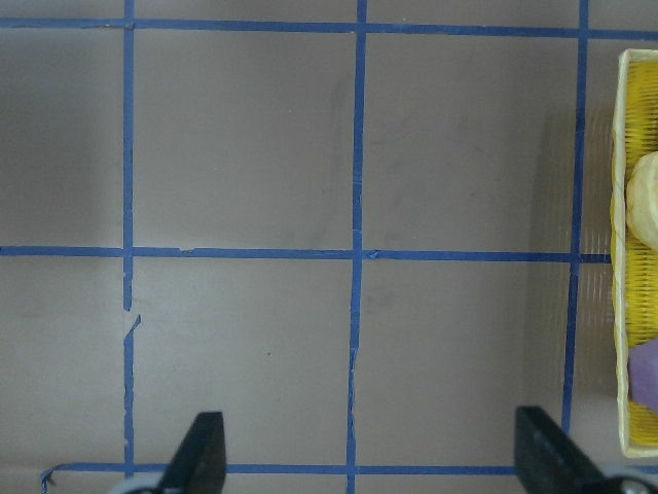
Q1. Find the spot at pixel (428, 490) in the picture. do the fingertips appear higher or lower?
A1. higher

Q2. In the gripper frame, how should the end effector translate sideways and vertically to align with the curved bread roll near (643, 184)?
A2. right 291 mm / up 88 mm

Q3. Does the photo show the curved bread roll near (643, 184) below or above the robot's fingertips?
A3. above

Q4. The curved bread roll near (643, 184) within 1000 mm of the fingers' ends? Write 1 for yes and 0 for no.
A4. 1

